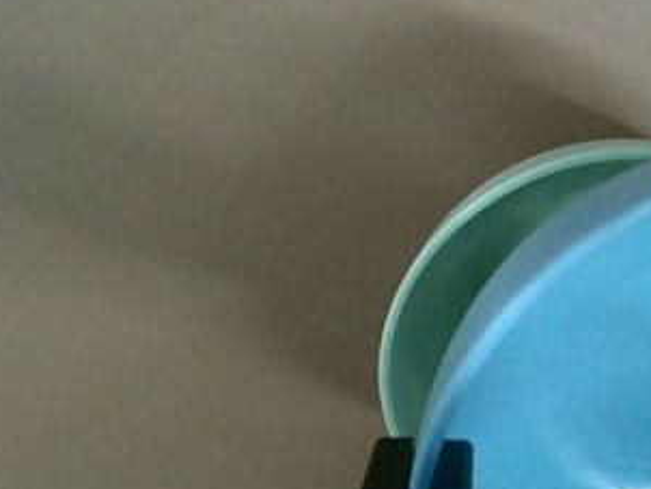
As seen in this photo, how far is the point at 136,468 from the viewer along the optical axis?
12.86 inches

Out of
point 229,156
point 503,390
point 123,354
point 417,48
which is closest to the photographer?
point 503,390

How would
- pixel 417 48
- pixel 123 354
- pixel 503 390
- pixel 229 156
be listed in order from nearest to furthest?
1. pixel 503 390
2. pixel 417 48
3. pixel 229 156
4. pixel 123 354

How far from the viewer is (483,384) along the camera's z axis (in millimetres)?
177

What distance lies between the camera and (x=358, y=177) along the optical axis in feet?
0.880

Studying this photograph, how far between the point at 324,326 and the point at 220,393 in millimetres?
46

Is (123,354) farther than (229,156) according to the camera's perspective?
Yes

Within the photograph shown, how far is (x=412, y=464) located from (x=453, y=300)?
0.084 metres

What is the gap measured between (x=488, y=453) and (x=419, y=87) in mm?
118

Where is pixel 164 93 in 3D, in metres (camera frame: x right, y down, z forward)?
(-0.048, -0.046, 0.266)

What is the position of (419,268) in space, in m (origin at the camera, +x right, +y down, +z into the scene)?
(0.024, 0.006, 0.211)

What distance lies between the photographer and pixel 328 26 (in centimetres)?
25.0

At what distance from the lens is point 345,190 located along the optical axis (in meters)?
0.271

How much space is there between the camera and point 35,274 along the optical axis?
11.72 inches

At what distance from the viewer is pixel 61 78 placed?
268mm

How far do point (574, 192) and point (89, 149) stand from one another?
0.501 ft

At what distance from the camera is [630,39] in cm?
23.8

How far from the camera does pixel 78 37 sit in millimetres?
262

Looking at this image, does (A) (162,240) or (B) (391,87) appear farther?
(A) (162,240)

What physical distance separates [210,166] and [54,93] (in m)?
0.051

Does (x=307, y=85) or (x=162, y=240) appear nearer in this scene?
(x=307, y=85)

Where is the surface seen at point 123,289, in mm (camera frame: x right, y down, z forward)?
(-66, 15, 296)

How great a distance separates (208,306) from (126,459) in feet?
0.239
